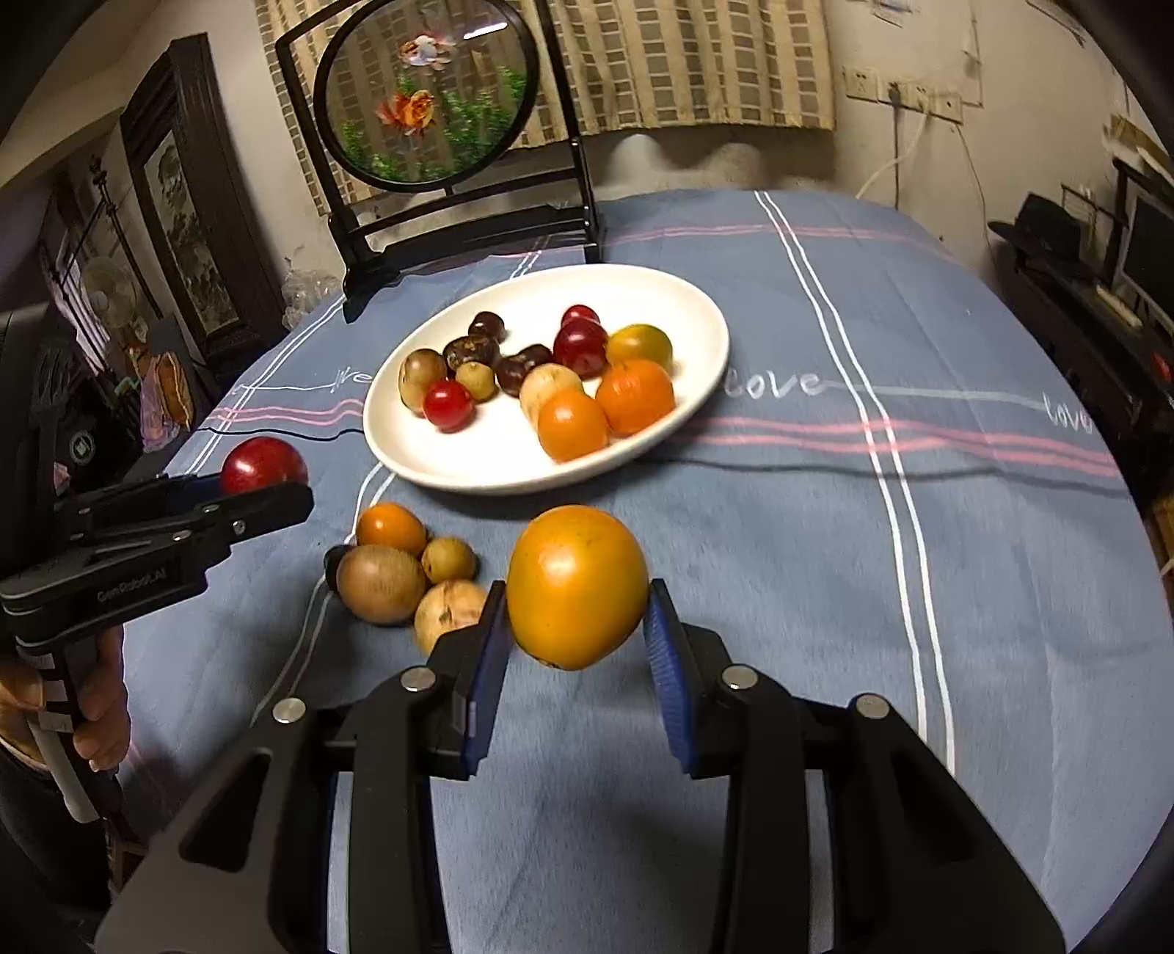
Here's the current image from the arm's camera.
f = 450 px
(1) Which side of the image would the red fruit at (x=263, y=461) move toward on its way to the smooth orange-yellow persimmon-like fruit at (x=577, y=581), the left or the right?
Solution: right
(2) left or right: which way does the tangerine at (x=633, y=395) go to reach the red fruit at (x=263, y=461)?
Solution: left
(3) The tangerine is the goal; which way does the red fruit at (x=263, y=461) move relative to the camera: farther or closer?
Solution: farther
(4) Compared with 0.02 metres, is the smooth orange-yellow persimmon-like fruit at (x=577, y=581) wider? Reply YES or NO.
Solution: YES
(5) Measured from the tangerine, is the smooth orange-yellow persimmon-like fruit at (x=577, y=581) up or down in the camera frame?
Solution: down
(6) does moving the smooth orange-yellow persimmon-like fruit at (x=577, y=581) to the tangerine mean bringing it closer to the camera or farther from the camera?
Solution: farther
